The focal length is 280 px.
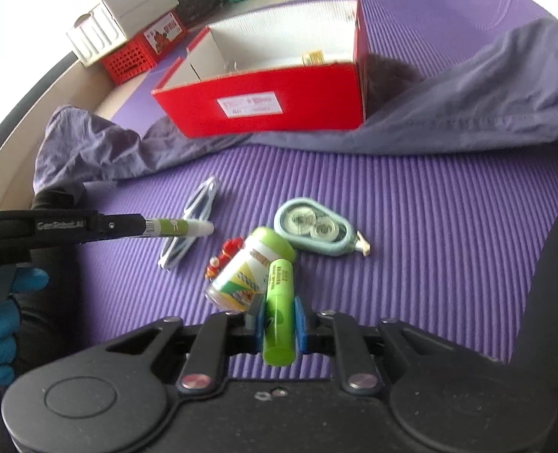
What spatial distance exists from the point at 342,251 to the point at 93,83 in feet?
3.74

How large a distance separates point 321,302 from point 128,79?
3.635 ft

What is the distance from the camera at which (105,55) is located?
2.555ft

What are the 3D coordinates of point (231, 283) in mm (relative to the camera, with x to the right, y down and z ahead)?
(-39, 46, 226)

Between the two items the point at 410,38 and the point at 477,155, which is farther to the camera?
the point at 410,38

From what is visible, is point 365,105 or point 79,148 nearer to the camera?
point 365,105

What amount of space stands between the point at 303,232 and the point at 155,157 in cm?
28.0

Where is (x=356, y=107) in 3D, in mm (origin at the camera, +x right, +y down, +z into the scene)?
(89, -138, 295)

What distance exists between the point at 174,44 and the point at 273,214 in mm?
1041

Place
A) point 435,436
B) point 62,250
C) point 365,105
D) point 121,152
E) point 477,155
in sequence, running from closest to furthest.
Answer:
point 435,436
point 477,155
point 365,105
point 62,250
point 121,152

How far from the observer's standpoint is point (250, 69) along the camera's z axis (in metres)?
0.47

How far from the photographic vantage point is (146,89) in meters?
0.69

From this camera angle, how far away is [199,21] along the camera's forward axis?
1090 millimetres

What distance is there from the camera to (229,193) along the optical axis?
0.34m

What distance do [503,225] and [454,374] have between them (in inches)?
9.57

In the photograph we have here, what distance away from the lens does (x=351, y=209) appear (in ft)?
0.91

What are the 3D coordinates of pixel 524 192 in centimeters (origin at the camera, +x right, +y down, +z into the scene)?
(26.5, -3.9, 21.8)

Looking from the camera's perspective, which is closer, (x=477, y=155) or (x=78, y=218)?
(x=78, y=218)

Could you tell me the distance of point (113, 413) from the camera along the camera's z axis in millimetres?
39

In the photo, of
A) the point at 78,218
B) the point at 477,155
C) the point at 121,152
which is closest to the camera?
the point at 78,218

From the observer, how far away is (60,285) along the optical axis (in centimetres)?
30.4

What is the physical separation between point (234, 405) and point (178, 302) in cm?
25.6

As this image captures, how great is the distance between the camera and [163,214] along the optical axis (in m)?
0.36
